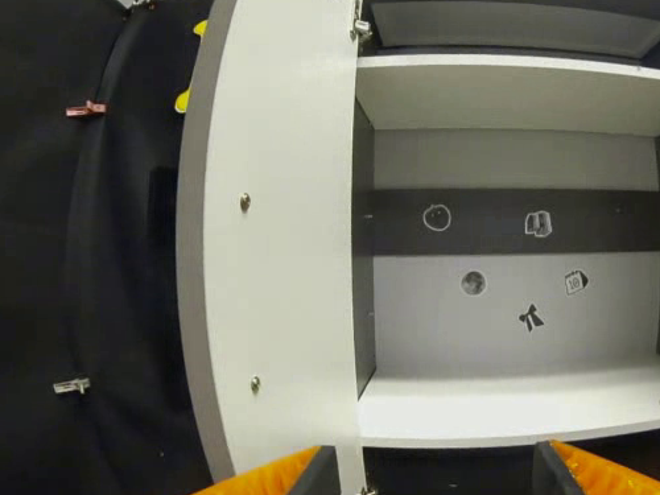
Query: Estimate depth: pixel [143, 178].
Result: about 93 cm
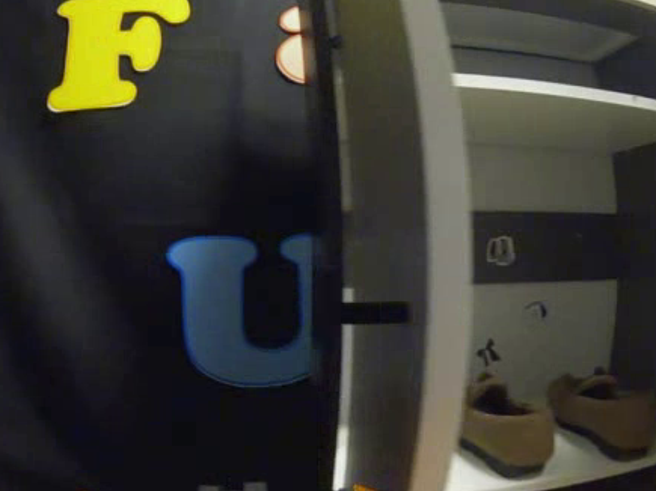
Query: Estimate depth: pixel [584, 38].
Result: about 60 cm
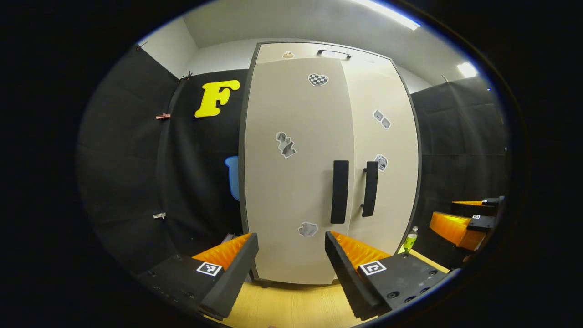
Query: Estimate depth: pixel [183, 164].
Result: about 73 cm
